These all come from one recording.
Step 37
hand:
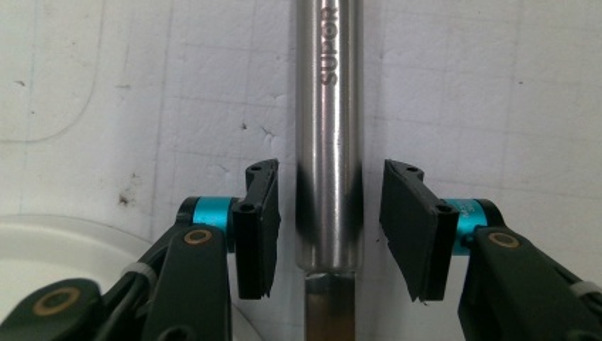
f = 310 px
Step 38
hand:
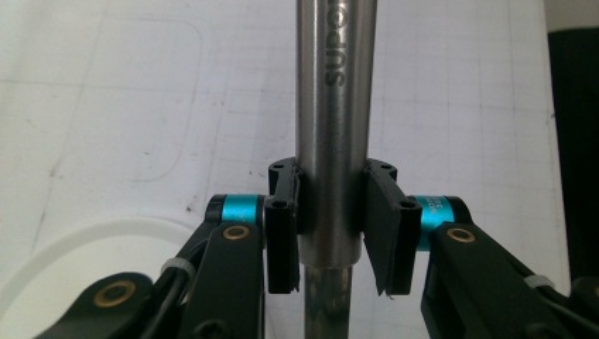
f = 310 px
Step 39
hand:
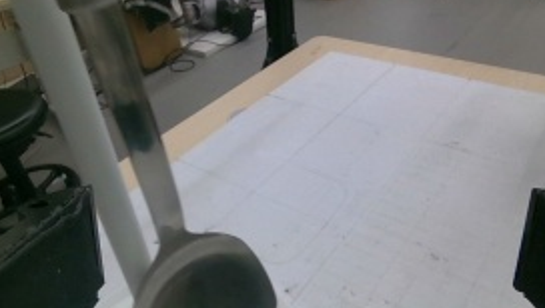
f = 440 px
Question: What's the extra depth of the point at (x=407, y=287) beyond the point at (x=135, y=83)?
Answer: About 22.9 centimetres.

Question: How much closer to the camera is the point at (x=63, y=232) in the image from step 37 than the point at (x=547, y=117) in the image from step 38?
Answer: 11.7 centimetres.

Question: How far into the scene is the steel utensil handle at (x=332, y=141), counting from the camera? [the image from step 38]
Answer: About 8.0 centimetres.

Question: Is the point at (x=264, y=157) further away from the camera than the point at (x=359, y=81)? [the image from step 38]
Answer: Yes.

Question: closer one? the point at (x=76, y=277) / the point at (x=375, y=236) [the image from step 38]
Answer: The point at (x=375, y=236).

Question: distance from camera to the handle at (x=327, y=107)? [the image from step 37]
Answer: About 9.8 centimetres.

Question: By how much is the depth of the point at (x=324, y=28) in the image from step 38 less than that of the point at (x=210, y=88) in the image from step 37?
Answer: 3.6 centimetres.

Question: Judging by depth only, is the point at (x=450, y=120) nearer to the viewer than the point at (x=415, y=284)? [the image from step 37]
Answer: No.

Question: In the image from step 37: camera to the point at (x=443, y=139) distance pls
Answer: About 11.2 centimetres.

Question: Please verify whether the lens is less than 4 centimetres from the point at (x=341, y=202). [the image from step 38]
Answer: No.

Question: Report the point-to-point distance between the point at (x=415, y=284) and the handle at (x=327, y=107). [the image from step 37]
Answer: About 5.7 centimetres.

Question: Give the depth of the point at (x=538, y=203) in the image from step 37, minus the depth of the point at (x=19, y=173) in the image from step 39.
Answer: -115.8 centimetres.

